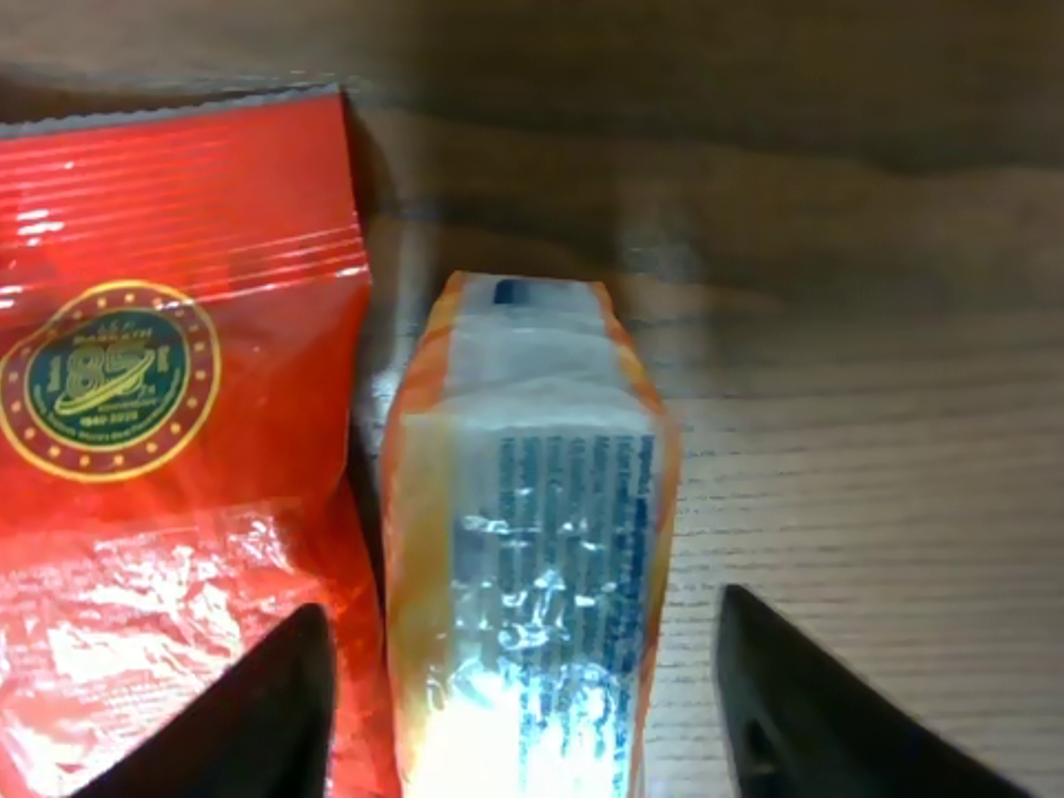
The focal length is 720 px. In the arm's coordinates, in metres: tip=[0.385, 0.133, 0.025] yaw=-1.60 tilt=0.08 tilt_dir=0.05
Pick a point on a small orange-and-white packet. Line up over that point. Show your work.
Small orange-and-white packet: at (526, 557)
Going straight down, the gripper lands at: (506, 659)
Gap right in the picture: about 0.002 m
Gap up in the picture: about 0.027 m
Picture right, in the arm's axes = (cos(yaw), sin(yaw)) = (cos(-1.60), sin(-1.60)) = (-0.029, -1.000)
Picture up, in the arm's axes = (-sin(yaw), cos(yaw)) = (1.000, -0.029)
Move = gap right * picture right + gap up * picture up = 0.002 * (-0.029, -1.000) + 0.027 * (1.000, -0.029) = (0.027, -0.003) m
Target = tip + move = (0.385, 0.133) + (0.027, -0.003) = (0.412, 0.130) m
Length of the move = sqrt(0.027^2 + (-0.003)^2) = 0.027 m
Lined up already (within 0.02 m)? 0.027 >= 0.02, so no
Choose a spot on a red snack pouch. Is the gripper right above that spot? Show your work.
Red snack pouch: at (52, 446)
Going straight down, the gripper lands at: (506, 659)
Gap right in the picture: about -0.060 m
Gap up in the picture: about 0.026 m
Picture right, in the arm's axes = (cos(yaw), sin(yaw)) = (cos(-1.60), sin(-1.60)) = (-0.029, -1.000)
Picture up, in the arm's axes = (-sin(yaw), cos(yaw)) = (1.000, -0.029)
Move = gap right * picture right + gap up * picture up = -0.060 * (-0.029, -1.000) + 0.026 * (1.000, -0.029) = (0.028, 0.059) m
Target = tip + move = (0.385, 0.133) + (0.028, 0.059) = (0.413, 0.192) m
Length of the move = sqrt(0.028^2 + 0.059^2) = 0.065 m
Lined up (within 0.02 m)? 0.065 >= 0.02, so no
